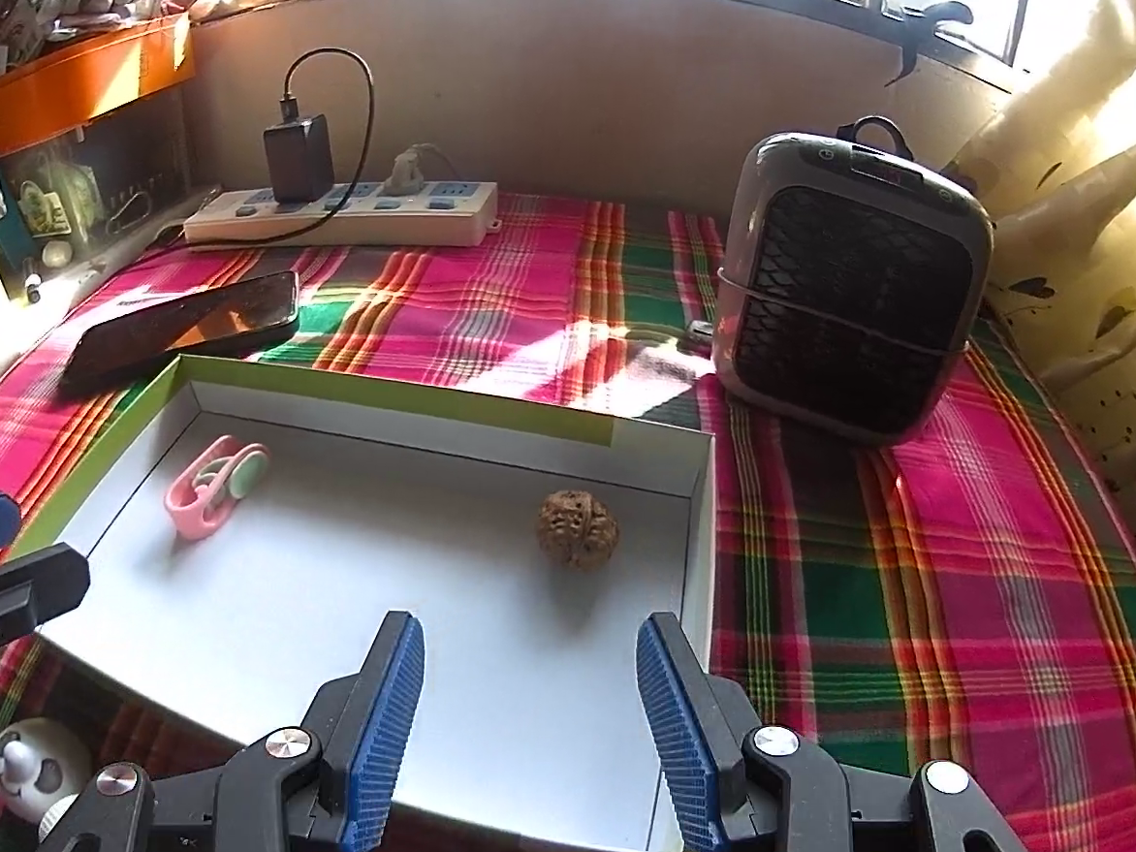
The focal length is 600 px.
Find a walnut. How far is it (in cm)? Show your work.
Position in the image: (580, 533)
Endpoints: (539, 511), (615, 549)
Size in the image = sqrt((615 - 539)**2 + (549 - 511)**2) = 85 px
Physical size ~ 2.8 cm
Distance = focal length * physical size / size in the image = 600 * 2.8 / 85 = 19.8 cm
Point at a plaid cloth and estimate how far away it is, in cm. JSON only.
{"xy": [946, 595], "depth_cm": 20.1}
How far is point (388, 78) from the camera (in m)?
0.45
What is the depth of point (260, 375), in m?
0.24
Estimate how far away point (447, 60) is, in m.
0.43
